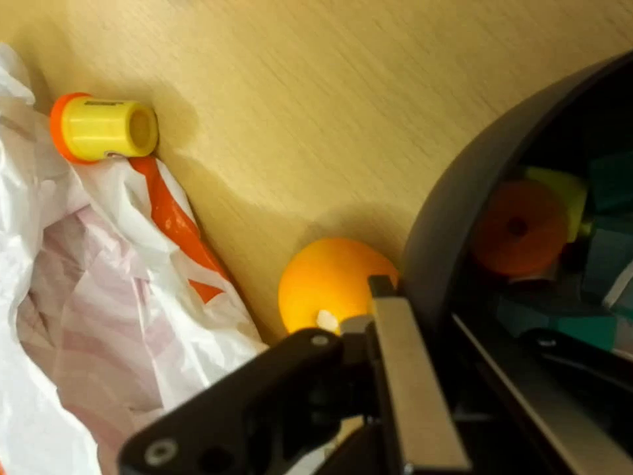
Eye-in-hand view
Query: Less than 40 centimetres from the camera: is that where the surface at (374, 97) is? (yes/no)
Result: Yes
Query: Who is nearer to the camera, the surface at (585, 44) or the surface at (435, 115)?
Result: The surface at (585, 44)
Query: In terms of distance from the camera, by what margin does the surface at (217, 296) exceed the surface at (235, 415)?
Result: 25.5 centimetres
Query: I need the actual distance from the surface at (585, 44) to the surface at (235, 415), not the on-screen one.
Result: 23.5 centimetres
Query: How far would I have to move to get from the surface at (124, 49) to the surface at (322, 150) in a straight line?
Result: 17.1 centimetres
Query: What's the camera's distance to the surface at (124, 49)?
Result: 35.2 centimetres
